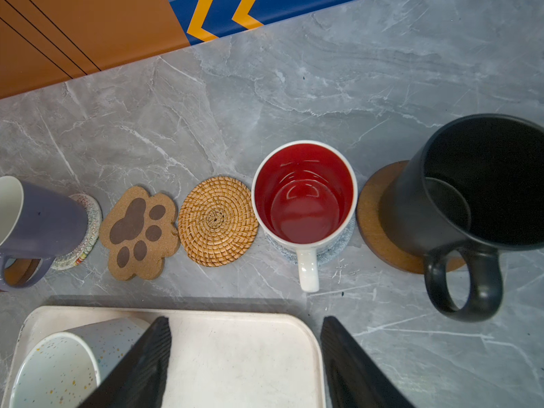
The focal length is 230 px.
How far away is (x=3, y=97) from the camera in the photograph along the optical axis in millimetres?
456

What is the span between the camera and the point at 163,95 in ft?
1.166

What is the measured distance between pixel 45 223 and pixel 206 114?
0.241 meters

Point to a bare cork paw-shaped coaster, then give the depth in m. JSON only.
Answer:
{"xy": [139, 233], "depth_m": 0.291}

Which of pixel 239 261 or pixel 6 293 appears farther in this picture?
pixel 6 293

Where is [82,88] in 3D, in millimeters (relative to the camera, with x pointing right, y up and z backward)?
(-360, 205, -393)

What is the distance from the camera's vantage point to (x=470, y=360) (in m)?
0.220

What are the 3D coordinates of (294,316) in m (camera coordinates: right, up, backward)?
(0.022, -0.109, -0.246)

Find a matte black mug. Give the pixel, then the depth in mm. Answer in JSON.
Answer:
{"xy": [496, 184], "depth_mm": 199}

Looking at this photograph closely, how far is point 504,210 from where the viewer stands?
7.72 inches

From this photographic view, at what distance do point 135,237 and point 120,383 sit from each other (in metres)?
0.271

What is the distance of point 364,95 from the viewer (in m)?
0.301

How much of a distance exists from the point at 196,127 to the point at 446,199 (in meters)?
0.310

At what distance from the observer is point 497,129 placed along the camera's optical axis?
0.550 feet

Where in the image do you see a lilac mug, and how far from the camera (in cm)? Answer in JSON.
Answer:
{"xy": [26, 218], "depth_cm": 22.8}

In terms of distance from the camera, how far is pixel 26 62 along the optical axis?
0.392 meters

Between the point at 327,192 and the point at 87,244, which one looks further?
the point at 87,244

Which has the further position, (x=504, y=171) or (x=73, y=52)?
(x=73, y=52)

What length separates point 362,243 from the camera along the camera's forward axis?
0.841 ft

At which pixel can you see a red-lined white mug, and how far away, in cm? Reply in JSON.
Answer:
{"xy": [305, 197], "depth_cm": 26.5}

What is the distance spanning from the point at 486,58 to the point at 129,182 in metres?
0.479

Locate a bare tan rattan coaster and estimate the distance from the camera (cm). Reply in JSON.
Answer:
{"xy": [217, 220], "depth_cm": 28.1}
